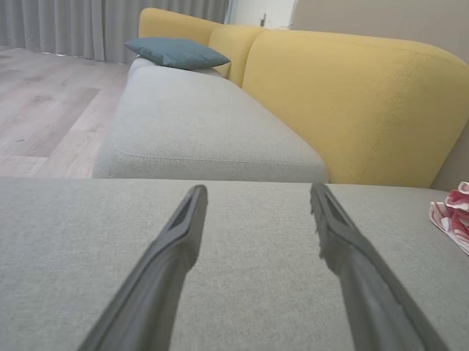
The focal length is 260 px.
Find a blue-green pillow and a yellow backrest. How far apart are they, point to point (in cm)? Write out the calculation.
Blue-green pillow: pixel (179, 53), depth ≈ 150.9 cm
Yellow backrest: pixel (370, 95), depth ≈ 65.1 cm
Difference in the image plane ≈ 87.9 cm
Depth difference = 150.9 - 65.1 = 85.8 cm
Distance = sqrt(difference in the image plane^2 + depth difference^2) = sqrt(87.9^2 + 85.8^2) = 122.8 cm
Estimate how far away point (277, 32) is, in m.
1.294
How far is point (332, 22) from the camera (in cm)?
134.2
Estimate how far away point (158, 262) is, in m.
0.070
